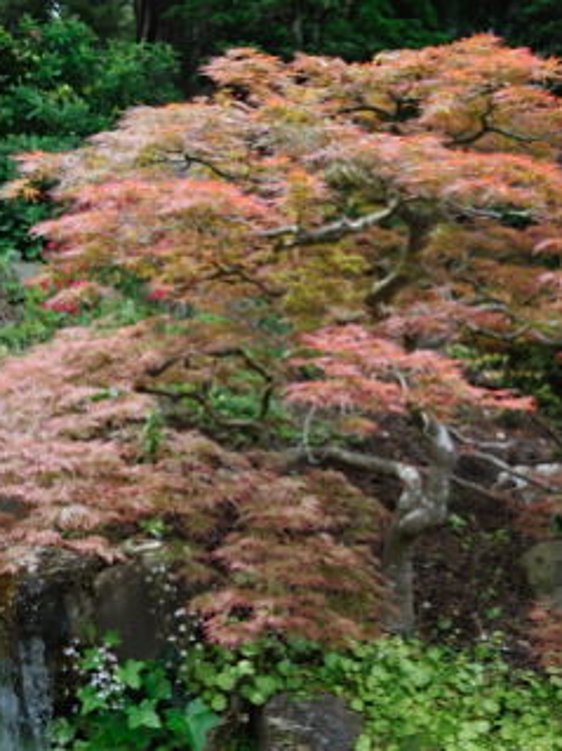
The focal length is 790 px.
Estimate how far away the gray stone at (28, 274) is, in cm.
753.5
